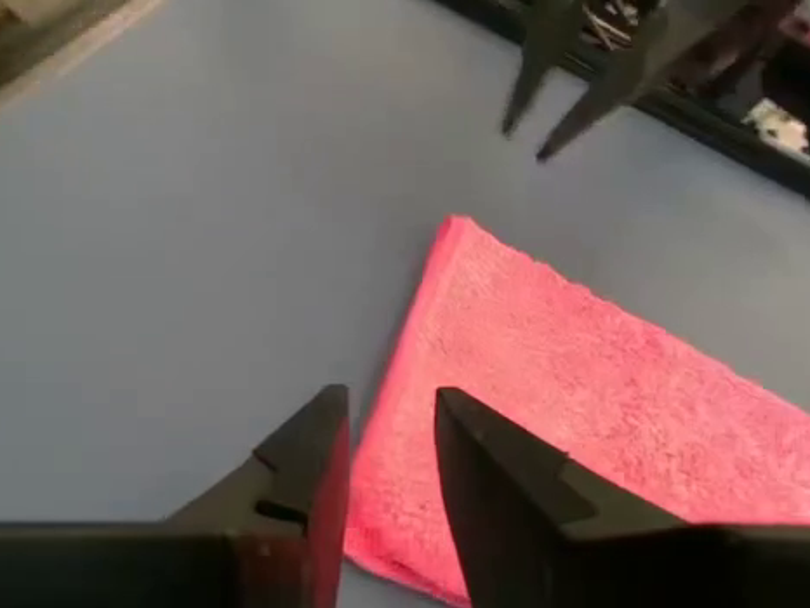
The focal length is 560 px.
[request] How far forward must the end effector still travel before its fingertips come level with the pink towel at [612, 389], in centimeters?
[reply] 11.1 cm
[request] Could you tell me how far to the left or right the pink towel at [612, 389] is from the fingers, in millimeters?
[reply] 104 mm to the right
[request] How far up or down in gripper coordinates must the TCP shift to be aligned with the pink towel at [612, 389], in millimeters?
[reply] 55 mm down
